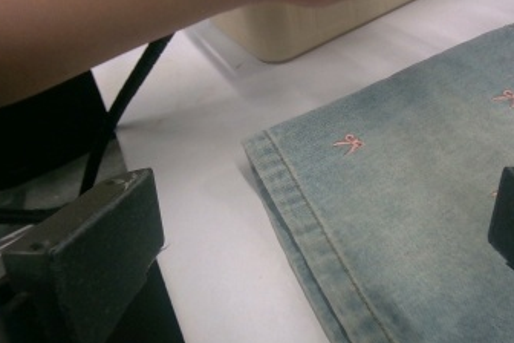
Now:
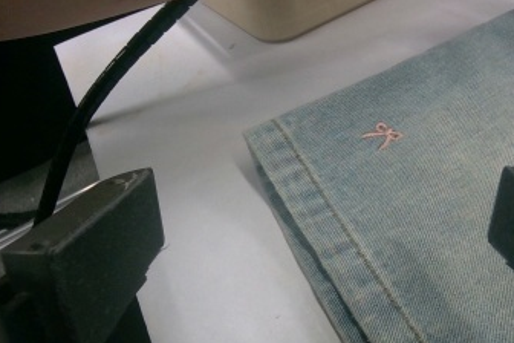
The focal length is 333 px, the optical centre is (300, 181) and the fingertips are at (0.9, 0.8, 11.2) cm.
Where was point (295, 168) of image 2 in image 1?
[279, 168]
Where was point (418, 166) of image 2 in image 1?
[373, 168]
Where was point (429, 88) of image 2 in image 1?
[389, 106]
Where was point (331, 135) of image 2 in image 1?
[309, 143]
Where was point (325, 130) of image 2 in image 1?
[305, 139]
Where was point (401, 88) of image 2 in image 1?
[367, 106]
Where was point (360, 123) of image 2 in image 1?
[333, 134]
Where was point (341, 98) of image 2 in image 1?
[319, 114]
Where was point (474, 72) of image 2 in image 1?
[426, 94]
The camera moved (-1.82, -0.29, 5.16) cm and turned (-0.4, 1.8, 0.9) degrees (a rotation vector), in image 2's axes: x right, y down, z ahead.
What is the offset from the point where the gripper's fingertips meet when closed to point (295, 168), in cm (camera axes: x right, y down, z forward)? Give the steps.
In image 1: (279, 168)
Lens distortion: small
Without the rotation = (279, 168) rotated by (0.4, -1.8, -0.9) degrees = (268, 166)
Parallax in x = 268 - 295 = -27 px
Pixels from centre = 268 - 300 = -32 px
Depth = (focal length × move right - pixels from centre × move ahead) / parallax = (333 × (-1.82) - (-32) × 5.16) / (-27) = (-606.06 - (-165.12)) / (-27) = -440.94 / (-27) = 16.3 cm
Right of the camera = (x - centre x) × depth / focal length = (295 - 300) × 16.3 / 333 = -0.2 cm
Down from the camera = (y - centre y) × depth / focal length = (168 - 181) × 16.3 / 333 = -0.6 cm
From the fingertips = (right, down, depth) - fingertips = (-0.2, -0.6, 16.3) - (0.9, 0.8, 11.2) = (-1.1, -1.4, 5.1) cm
Between the fingers? no
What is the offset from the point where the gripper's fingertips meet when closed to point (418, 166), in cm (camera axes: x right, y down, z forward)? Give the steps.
In image 1: (373, 168)
Lens distortion: small
Without the rotation = (373, 168) rotated by (0.4, -1.8, -0.9) degrees = (362, 165)
Parallax in x = 362 - 418 = -56 px
Pixels from centre = 362 - 300 = 62 px
Depth = (focal length × move right - pixels from centre × move ahead) / parallax = (333 × (-1.82) - 62 × 5.16) / (-56) = (-606.06 - 319.92) / (-56) = -925.98 / (-56) = 16.5 cm
Right of the camera = (x - centre x) × depth / focal length = (418 - 300) × 16.5 / 333 = 5.8 cm
Down from the camera = (y - centre y) × depth / focal length = (166 - 181) × 16.5 / 333 = -0.7 cm
From the fingertips = (right, down, depth) - fingertips = (5.8, -0.7, 16.5) - (0.9, 0.8, 11.2) = (4.9, -1.5, 5.3) cm
Between the fingers? no
